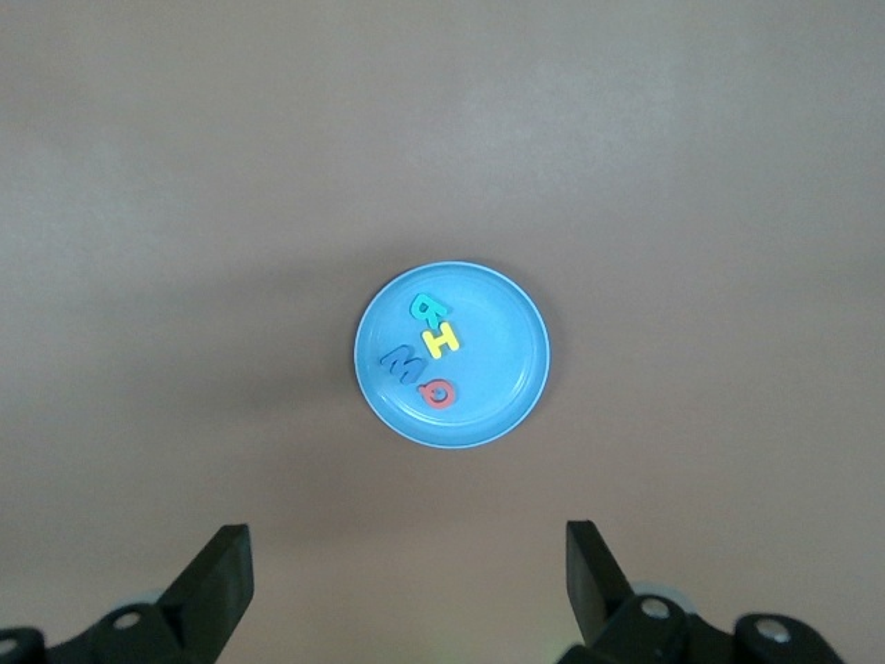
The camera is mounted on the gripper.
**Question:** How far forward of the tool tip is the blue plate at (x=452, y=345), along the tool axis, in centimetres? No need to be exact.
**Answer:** 39

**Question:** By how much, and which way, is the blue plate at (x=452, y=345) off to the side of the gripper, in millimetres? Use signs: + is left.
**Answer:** -22

